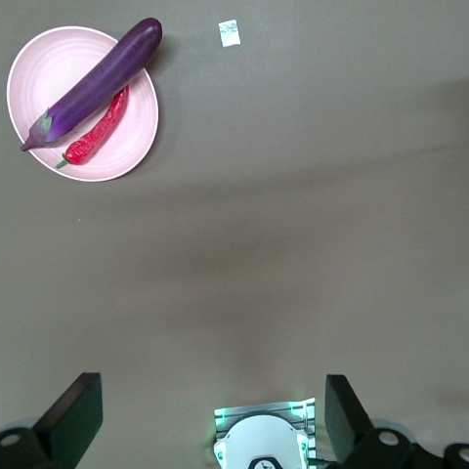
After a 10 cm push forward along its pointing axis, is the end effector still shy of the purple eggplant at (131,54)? yes
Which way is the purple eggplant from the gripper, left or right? left
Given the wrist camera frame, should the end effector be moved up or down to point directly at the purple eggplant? up
